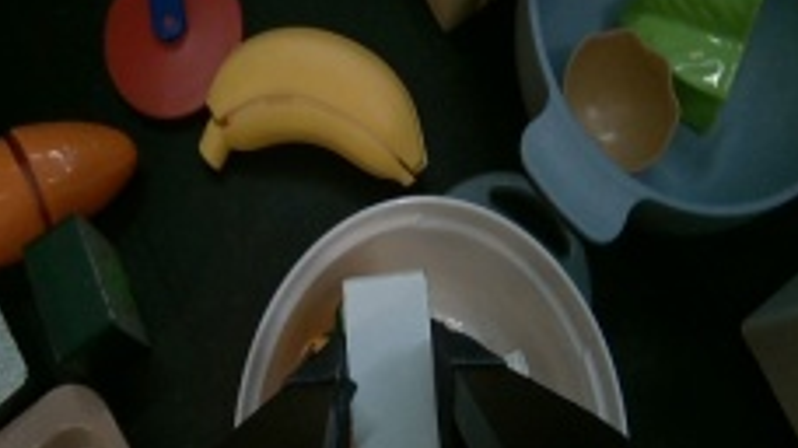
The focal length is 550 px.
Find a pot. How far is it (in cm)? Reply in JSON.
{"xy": [320, 316], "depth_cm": 19.4}
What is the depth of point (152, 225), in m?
0.241
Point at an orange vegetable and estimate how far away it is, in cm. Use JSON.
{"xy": [36, 190], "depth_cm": 21.4}
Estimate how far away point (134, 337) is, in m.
0.212
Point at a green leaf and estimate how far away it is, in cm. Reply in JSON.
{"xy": [715, 29], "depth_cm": 22.2}
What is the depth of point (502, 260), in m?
0.191
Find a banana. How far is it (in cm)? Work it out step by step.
Position in the image: (309, 99)
Endpoints: (208, 95), (413, 110)
Size in the image = √((413 − 208)² + (110 − 95)²) = 206 px
Actual size ≈ 8.6 cm
Depth = focal length × actual size ÷ size in the image = 550 × 8.6 ÷ 206 = 23.0 cm
